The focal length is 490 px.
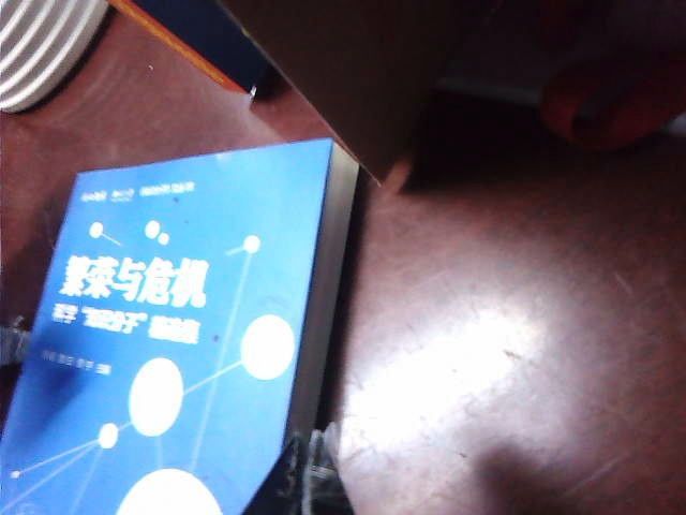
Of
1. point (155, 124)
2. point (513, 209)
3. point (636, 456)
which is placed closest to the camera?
point (636, 456)

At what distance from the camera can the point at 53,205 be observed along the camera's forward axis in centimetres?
30.8

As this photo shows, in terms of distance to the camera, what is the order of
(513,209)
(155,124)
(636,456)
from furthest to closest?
(155,124) > (513,209) > (636,456)

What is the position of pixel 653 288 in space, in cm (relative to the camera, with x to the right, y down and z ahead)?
(7.8, 0.8, 12.6)

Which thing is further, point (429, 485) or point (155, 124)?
point (155, 124)

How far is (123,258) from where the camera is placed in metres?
0.216

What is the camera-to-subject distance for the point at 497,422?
13.6cm

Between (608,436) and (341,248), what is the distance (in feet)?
0.317

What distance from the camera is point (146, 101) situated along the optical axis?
28.1 cm

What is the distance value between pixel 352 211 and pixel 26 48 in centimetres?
27.7

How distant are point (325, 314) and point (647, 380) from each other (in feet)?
0.308

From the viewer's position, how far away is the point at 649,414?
11.9 centimetres

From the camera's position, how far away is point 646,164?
0.133 m

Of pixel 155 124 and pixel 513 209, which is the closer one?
pixel 513 209

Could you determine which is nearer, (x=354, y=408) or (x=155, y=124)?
(x=354, y=408)

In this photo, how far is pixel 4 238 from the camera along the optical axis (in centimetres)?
33.3

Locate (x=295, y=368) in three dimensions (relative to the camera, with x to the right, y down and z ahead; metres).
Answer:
(-0.017, 0.035, 0.153)

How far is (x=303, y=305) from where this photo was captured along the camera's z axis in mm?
158

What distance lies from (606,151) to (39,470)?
0.803ft

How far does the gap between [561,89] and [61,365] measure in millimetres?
226

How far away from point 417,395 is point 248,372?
0.183 feet

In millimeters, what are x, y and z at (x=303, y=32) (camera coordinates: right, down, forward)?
(-10, -48, 106)

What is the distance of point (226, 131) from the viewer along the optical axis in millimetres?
235
